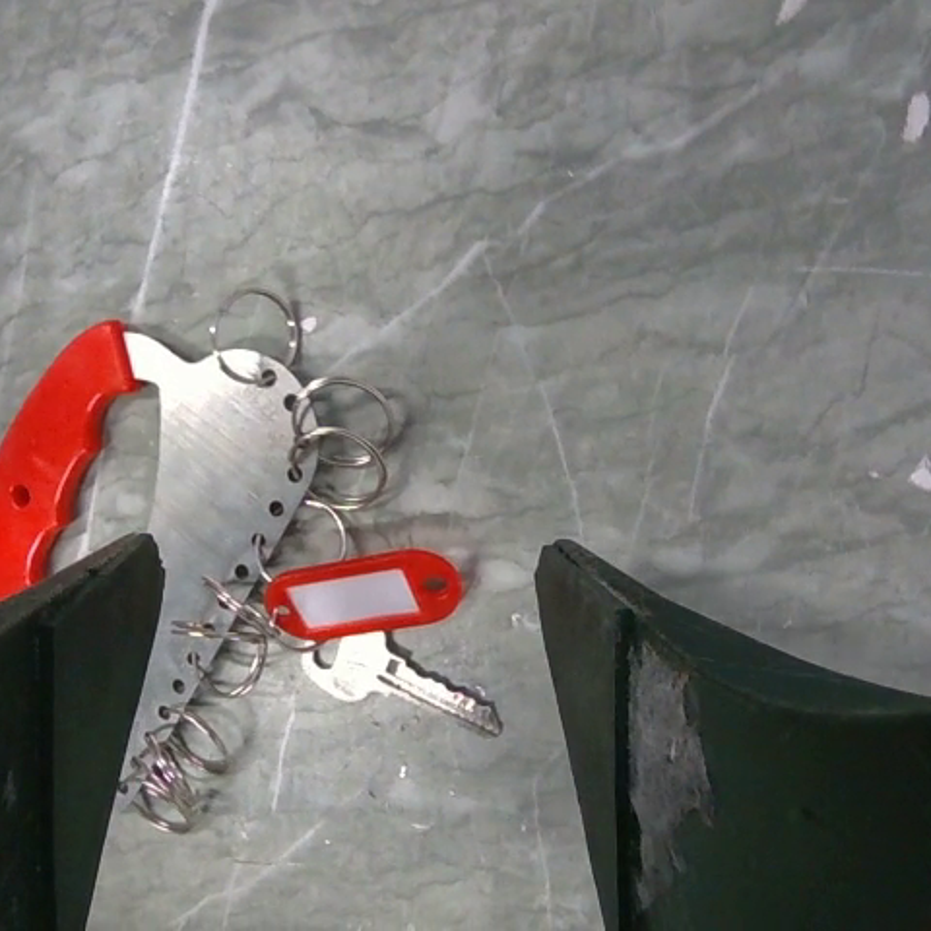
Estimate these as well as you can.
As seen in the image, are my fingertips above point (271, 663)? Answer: Yes.
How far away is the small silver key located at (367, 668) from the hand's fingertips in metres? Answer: 0.055 metres.
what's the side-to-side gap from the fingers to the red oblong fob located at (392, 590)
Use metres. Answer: Right 0.006 metres.
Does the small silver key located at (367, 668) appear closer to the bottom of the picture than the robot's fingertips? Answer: Yes.
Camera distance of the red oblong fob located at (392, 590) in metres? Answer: 0.178 metres.
